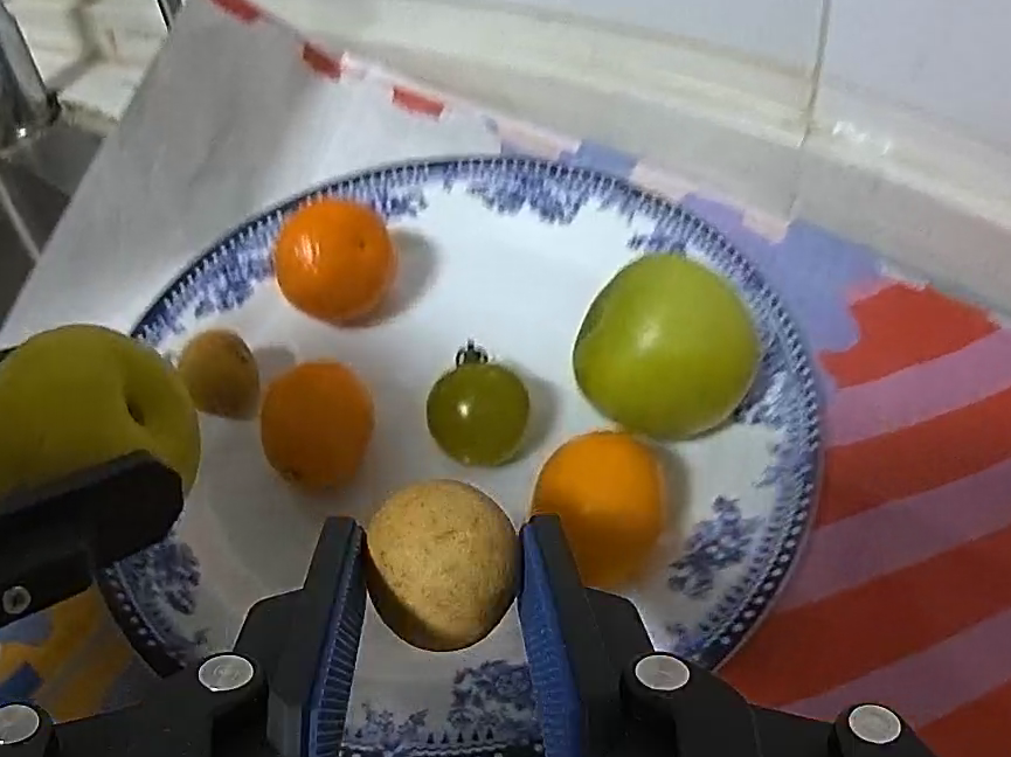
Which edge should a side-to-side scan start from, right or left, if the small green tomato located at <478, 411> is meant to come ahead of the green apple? left
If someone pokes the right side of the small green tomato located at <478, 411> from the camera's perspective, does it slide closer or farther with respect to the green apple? farther
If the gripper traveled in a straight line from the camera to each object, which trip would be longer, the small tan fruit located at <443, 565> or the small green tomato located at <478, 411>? the small green tomato
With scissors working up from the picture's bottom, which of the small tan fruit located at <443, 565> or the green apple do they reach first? the small tan fruit
